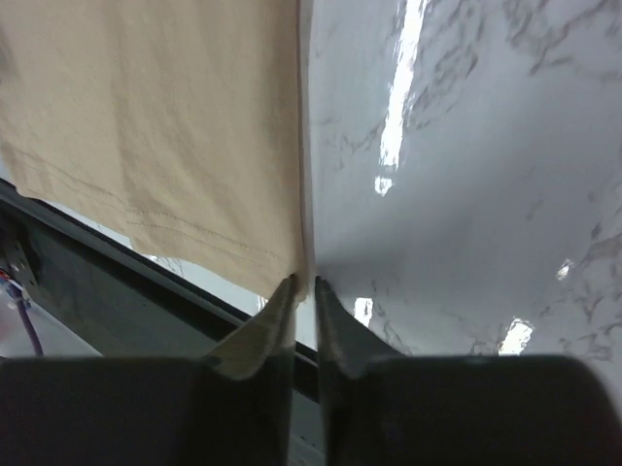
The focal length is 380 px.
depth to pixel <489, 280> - 11.2 centimetres.
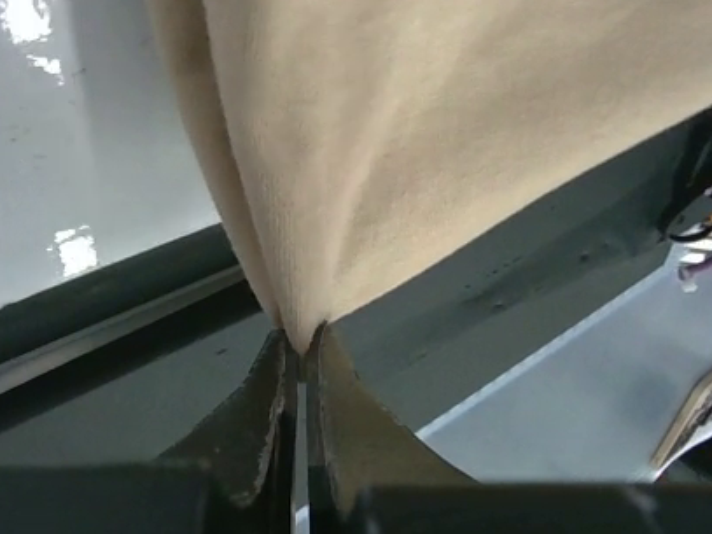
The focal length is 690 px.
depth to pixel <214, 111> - 12.0 centimetres.
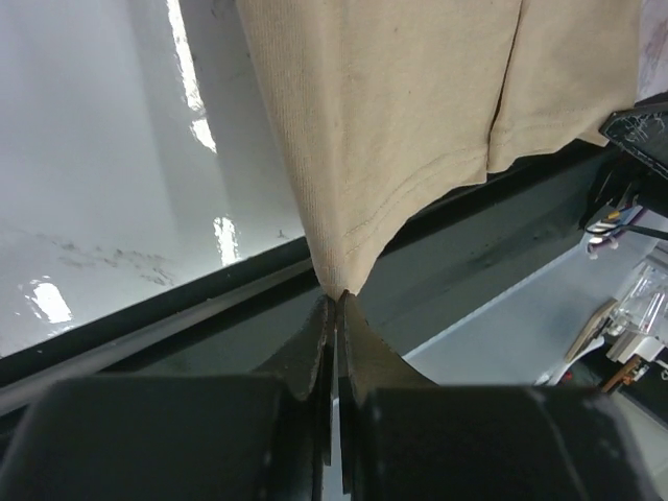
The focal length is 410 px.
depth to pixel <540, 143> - 22.9 centimetres.
